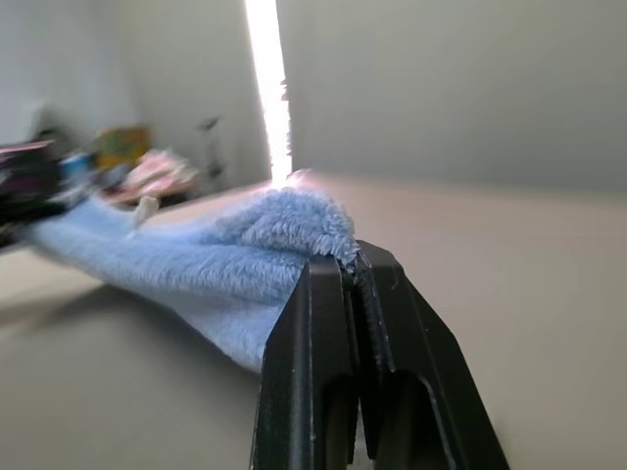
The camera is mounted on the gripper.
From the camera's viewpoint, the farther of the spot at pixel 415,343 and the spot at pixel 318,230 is the spot at pixel 318,230.
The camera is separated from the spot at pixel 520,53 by thirty-two inches.
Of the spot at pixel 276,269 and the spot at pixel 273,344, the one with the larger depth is the spot at pixel 276,269.
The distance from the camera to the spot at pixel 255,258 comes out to five inches.
